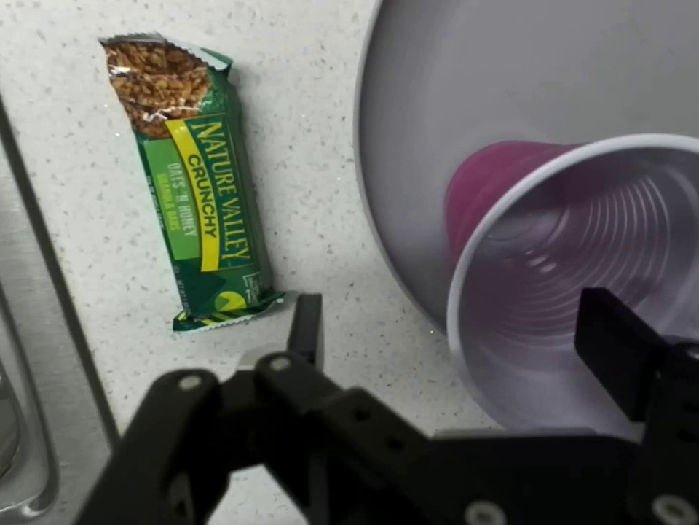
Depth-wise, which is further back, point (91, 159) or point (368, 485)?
point (91, 159)
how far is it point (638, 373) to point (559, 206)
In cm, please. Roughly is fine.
12
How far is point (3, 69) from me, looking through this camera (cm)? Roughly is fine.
23
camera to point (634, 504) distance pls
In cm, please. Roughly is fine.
7
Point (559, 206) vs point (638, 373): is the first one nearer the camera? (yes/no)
No
